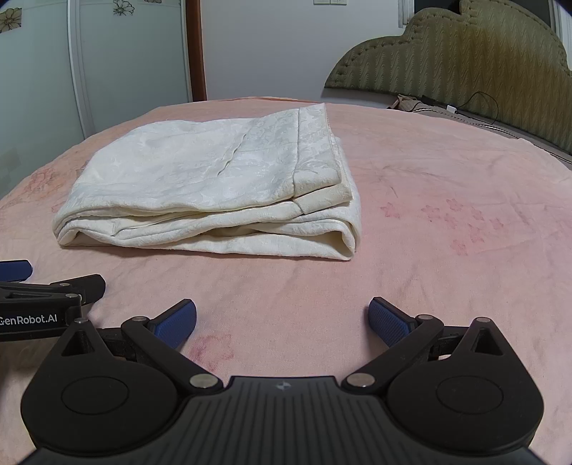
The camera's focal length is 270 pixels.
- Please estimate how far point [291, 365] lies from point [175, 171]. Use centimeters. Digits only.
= 19.1
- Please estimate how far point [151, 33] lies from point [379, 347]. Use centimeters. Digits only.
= 150.2
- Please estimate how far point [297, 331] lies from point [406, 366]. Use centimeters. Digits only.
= 7.4
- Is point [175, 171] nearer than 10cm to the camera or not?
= no
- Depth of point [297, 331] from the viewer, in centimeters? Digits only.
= 13.1
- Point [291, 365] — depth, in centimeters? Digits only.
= 11.7
